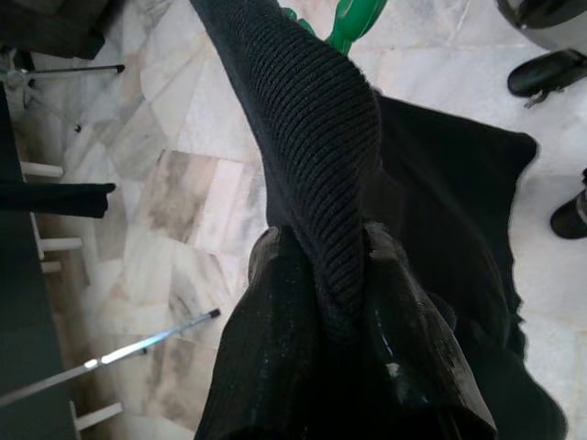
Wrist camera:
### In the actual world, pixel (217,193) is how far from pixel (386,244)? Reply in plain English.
It's about 107.0 centimetres.

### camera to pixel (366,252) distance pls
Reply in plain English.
The depth is 6.7 centimetres.

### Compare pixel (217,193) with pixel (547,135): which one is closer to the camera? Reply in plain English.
Pixel (547,135) is in front.

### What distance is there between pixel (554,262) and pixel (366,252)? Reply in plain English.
75.6 centimetres or so.

